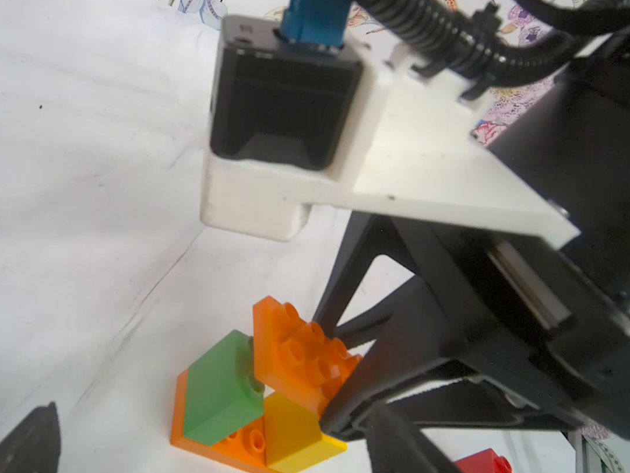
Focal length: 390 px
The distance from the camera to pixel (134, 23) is 39.5 centimeters.
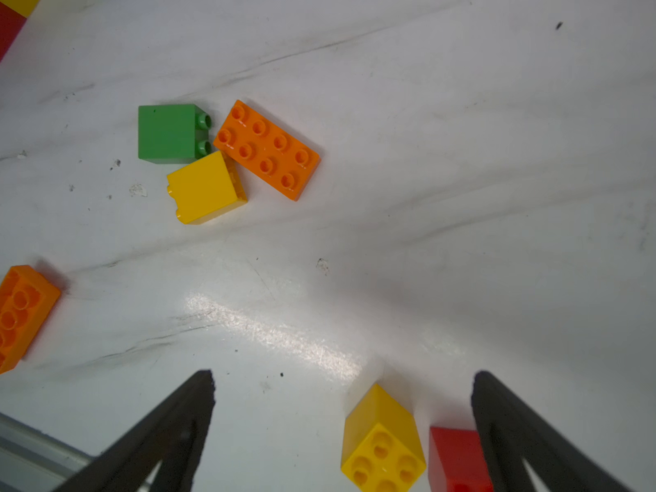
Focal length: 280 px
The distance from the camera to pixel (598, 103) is 15.7 centimeters.
